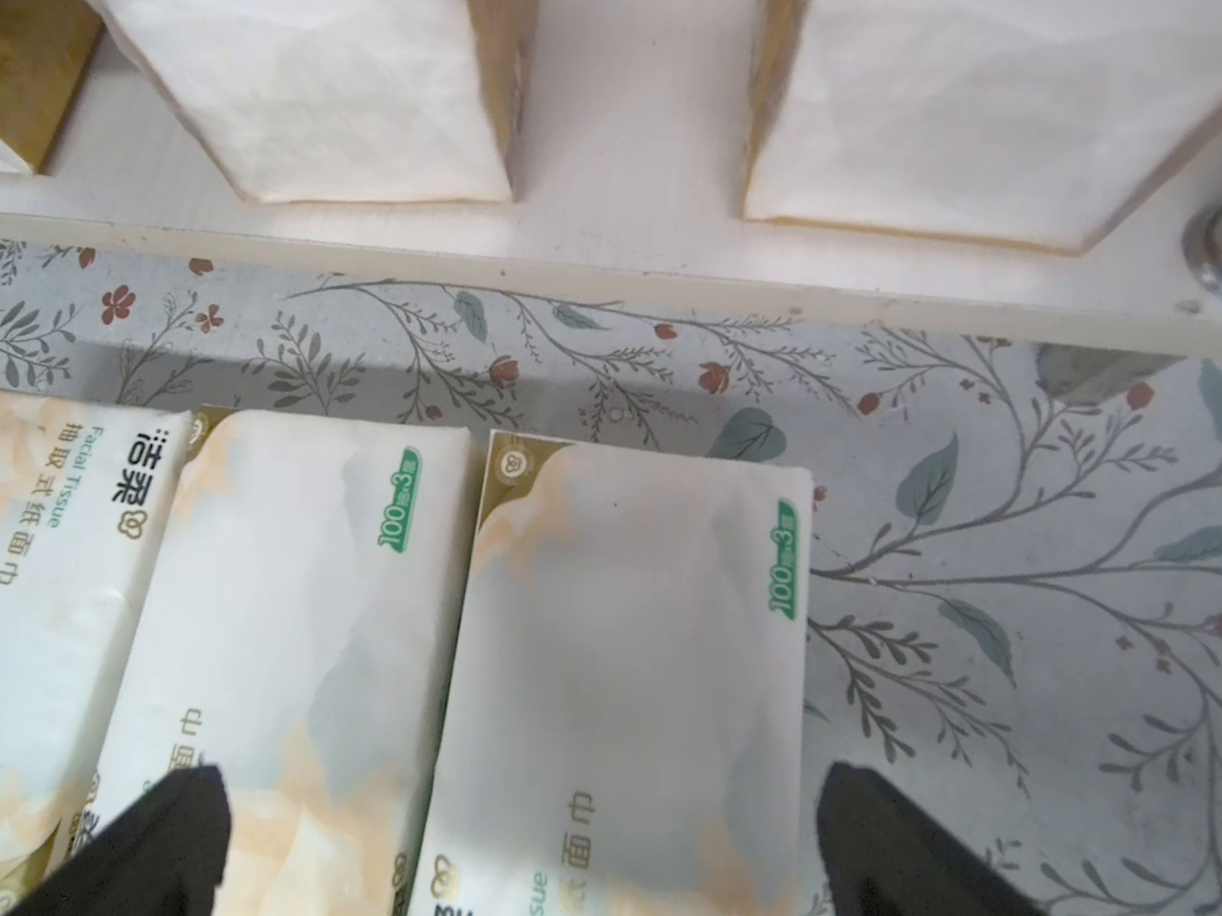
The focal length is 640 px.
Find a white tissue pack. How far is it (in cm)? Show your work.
Pixel: (609, 847)
Endpoints: (444, 730), (800, 745)
Size in the image = √((800 - 444)² + (745 - 730)²) = 356 px
Real size ≈ 8.4 cm
Distance = focal length · real size / size in the image = 640 · 8.4 / 356 = 15.1 cm
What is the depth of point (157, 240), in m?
0.210
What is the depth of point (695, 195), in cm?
18.3
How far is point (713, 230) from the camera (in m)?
0.179
